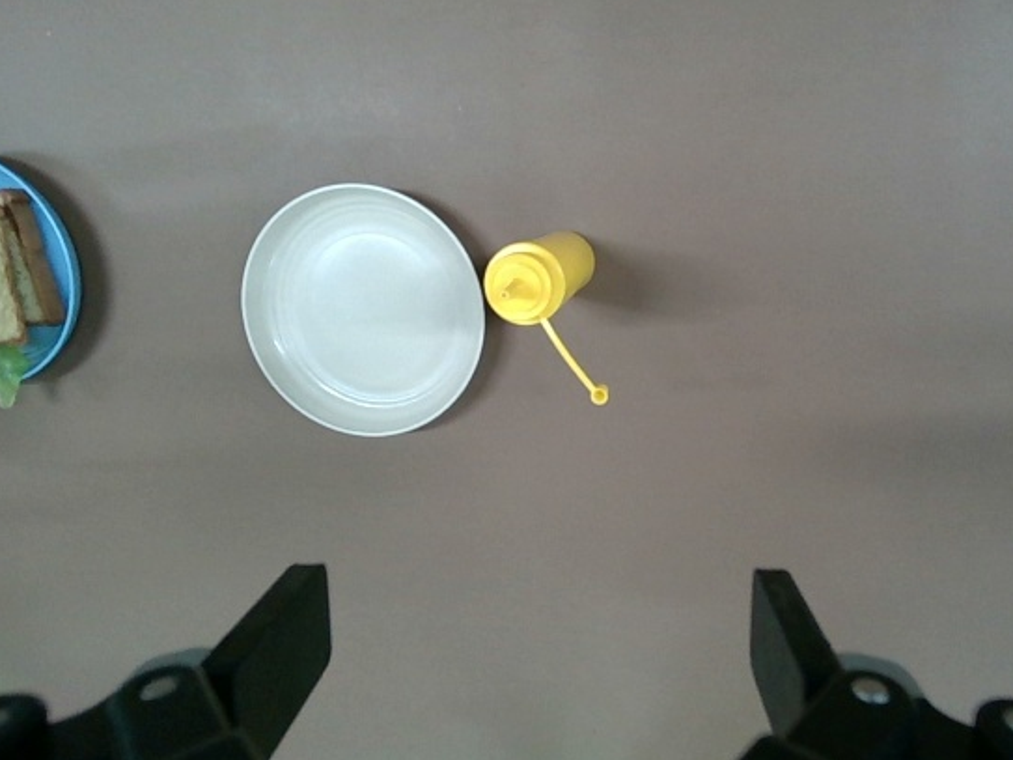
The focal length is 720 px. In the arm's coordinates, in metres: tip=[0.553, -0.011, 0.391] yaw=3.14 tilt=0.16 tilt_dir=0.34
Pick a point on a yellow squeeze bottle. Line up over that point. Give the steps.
Yellow squeeze bottle: at (530, 277)
Where the gripper would land: (654, 313)
Error right in the image ≈ -0.061 m
Error up in the image ≈ 0.044 m
Image right, in the arm's axes = (cos(yaw), sin(yaw)) = (cos(3.14), sin(3.14)) = (-1.000, 0.002)
Image up, in the arm's axes = (-sin(yaw), cos(yaw)) = (-0.002, -1.000)
Move = error right * image right + error up * image up = -0.061 * (-1.000, 0.002) + 0.044 * (-0.002, -1.000) = (0.061, -0.044) m
Goal = tip + move = (0.553, -0.011) + (0.061, -0.044) = (0.614, -0.055) m
Distance to move = sqrt(0.061^2 + (-0.044)^2) = 0.075 m
Lined up before the move (within 0.02 m)? 0.075 >= 0.02, so no
